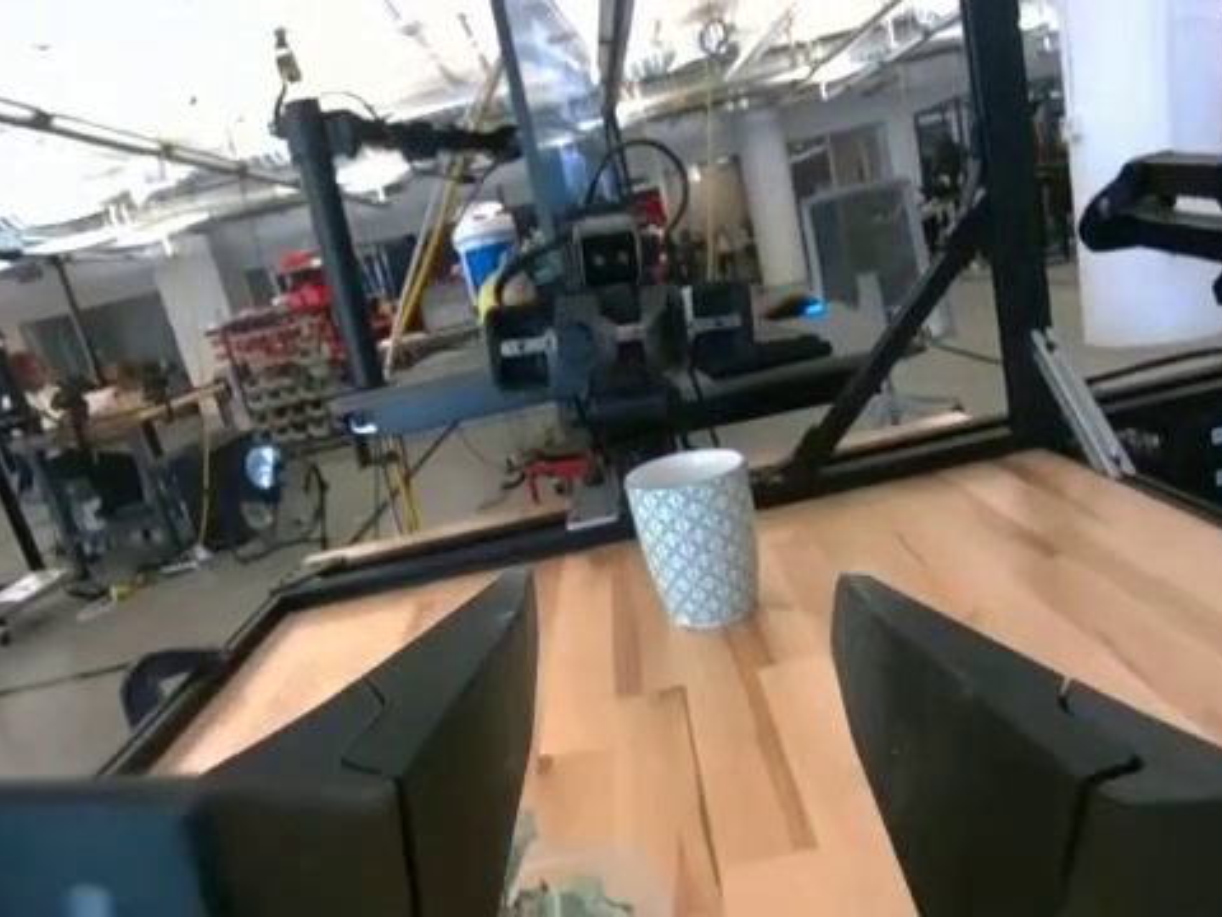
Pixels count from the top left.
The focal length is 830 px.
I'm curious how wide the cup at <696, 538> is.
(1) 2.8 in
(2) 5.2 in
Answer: (1)
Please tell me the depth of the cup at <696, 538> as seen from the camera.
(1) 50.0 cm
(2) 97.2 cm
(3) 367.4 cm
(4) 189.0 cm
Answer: (1)
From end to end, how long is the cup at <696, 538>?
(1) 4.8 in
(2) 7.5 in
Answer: (1)
